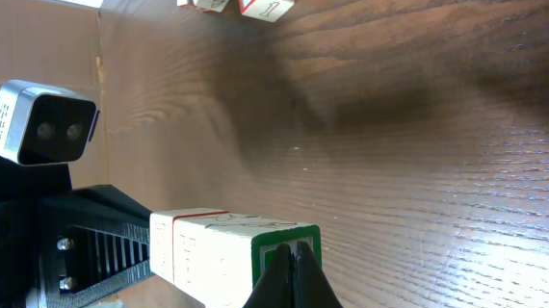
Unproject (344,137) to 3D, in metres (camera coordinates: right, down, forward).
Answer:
(0.045, -0.011, 0.198)

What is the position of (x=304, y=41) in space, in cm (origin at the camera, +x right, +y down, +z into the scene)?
(2.2, -8.0, 22.1)

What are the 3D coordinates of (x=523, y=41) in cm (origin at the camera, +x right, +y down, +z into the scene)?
(10.0, -4.5, 12.0)

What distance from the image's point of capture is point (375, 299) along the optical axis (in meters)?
0.185

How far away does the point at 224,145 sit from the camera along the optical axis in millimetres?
324

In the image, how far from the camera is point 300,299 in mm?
62

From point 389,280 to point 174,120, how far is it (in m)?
0.350

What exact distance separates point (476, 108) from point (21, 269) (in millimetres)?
238

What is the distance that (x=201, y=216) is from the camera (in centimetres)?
14.4

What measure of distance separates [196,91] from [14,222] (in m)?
0.244

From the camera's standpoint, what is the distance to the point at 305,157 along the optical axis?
22.7 centimetres

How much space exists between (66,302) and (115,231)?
4.5 centimetres

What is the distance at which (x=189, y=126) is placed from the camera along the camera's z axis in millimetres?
396

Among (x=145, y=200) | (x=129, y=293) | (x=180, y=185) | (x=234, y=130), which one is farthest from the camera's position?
(x=129, y=293)

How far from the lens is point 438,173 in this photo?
0.495 feet

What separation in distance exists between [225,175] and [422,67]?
22.2 cm

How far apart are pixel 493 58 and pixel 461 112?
25 mm

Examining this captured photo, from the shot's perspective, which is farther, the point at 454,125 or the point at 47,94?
the point at 47,94

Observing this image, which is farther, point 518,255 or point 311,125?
point 311,125

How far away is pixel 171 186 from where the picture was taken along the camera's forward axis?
0.462 meters

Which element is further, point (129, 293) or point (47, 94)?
point (129, 293)

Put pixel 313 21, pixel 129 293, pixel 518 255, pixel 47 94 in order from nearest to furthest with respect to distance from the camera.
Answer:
pixel 518 255, pixel 47 94, pixel 313 21, pixel 129 293

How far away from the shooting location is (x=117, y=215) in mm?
173
